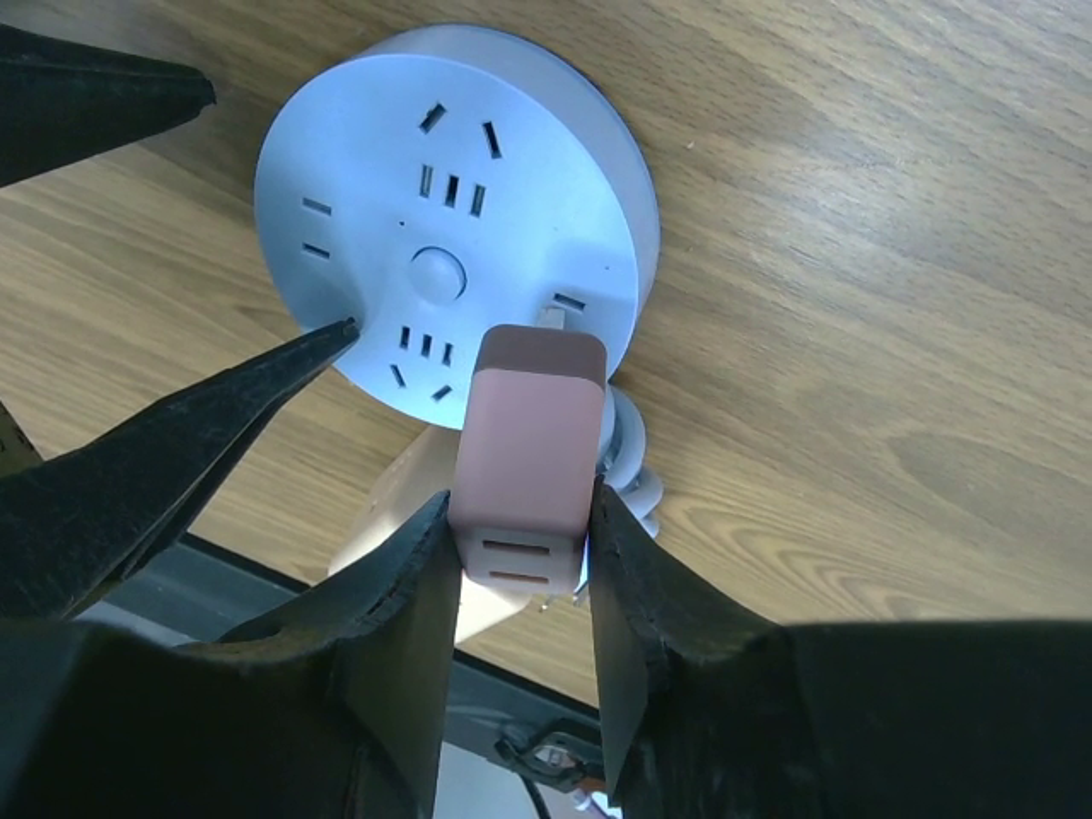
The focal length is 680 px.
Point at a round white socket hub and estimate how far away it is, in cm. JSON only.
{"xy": [453, 186], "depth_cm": 15.3}
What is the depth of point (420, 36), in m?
0.147
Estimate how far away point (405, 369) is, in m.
0.188
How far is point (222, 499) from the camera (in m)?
0.328
